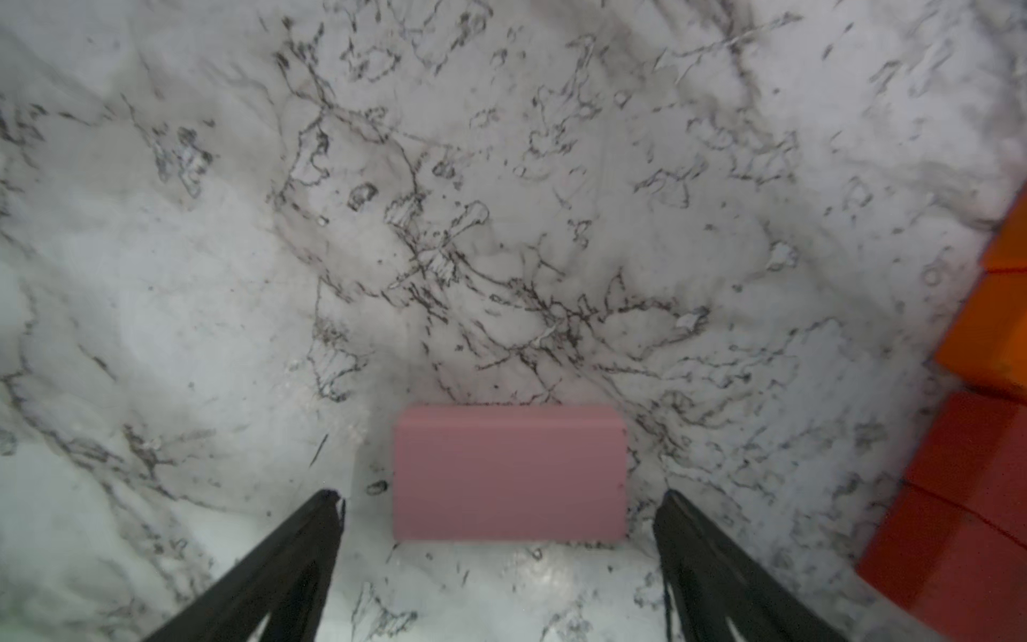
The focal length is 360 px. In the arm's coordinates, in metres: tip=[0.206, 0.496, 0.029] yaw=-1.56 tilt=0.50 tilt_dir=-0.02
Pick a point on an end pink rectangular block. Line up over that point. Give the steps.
End pink rectangular block: at (500, 471)
Where the gripper would land: (504, 518)
Gap right in the image ≈ -0.001 m
Gap up in the image ≈ 0.012 m
Image right, in the arm's axes = (cos(yaw), sin(yaw)) = (cos(-1.56), sin(-1.56)) = (0.011, -1.000)
Image up, in the arm's axes = (-sin(yaw), cos(yaw)) = (1.000, 0.011)
Move = gap right × image right + gap up × image up = -0.001 × (0.011, -1.000) + 0.012 × (1.000, 0.011) = (0.012, 0.001) m
New position = tip + move = (0.206, 0.496) + (0.012, 0.001) = (0.218, 0.497) m
Length of the move = √(0.012² + 0.001²) = 0.012 m
Lined up to begin with (within 0.02 m)? 0.012 < 0.02, so yes
